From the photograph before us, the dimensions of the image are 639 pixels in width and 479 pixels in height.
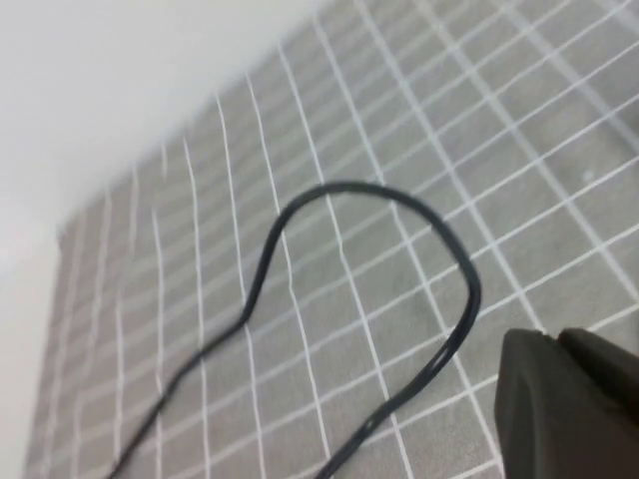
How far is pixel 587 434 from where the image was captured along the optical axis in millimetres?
79

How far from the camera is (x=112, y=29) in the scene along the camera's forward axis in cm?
64.6

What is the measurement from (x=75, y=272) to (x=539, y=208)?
1.836 feet

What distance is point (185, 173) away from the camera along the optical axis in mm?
683

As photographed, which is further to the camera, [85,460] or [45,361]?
[45,361]

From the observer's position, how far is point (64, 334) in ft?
2.179

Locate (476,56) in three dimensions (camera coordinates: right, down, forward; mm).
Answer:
(120, -146, 473)

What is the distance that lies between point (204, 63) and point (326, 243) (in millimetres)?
332

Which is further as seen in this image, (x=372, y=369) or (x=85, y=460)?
(x=85, y=460)

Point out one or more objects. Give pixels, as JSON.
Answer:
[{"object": "looping thin black cable", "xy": [471, 295]}]

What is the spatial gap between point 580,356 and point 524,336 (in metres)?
0.011

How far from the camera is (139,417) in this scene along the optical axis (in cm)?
50.5

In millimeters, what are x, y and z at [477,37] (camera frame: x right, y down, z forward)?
(123, -164, 483)

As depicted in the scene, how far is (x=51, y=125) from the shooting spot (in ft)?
2.306

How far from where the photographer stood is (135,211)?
2.339 feet

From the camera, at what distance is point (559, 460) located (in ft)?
0.238

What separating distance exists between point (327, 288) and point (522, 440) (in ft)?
1.127

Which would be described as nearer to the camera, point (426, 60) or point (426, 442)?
point (426, 442)
